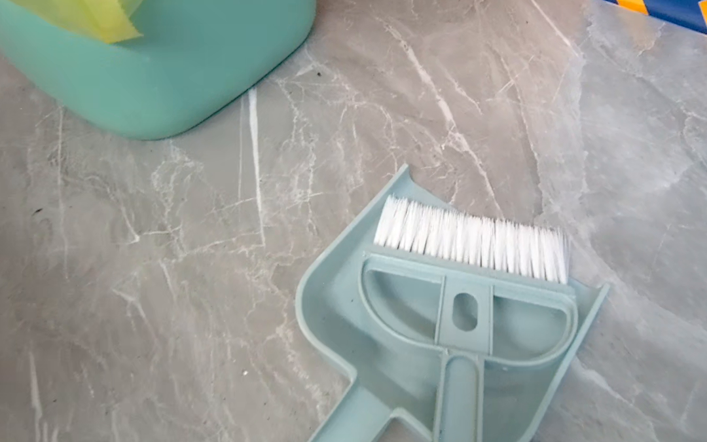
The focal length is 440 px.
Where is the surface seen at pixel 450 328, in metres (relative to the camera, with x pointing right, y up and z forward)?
(0.047, -0.048, 0.208)

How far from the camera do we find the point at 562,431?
7.43 inches

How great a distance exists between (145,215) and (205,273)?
55 millimetres

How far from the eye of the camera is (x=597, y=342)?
20.6 centimetres

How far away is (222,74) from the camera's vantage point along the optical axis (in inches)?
11.48

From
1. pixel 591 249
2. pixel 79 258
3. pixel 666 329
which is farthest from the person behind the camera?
pixel 79 258

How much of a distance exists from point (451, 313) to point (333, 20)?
248 mm

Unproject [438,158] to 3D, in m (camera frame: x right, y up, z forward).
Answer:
(0.055, 0.037, 0.276)

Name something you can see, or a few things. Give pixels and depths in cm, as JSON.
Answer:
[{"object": "dustpan", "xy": [337, 313], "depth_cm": 23.0}, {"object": "brush", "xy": [456, 394], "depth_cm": 17.6}]

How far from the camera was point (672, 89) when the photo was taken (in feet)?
0.951

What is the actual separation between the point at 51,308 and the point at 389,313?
0.170 metres

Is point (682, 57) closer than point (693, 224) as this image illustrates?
No

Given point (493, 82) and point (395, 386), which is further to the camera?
point (493, 82)

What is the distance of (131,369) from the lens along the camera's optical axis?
0.227 metres

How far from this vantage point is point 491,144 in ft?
0.913

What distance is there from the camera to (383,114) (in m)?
0.300

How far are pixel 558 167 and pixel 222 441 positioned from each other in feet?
0.754

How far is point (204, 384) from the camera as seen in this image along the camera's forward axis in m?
0.220
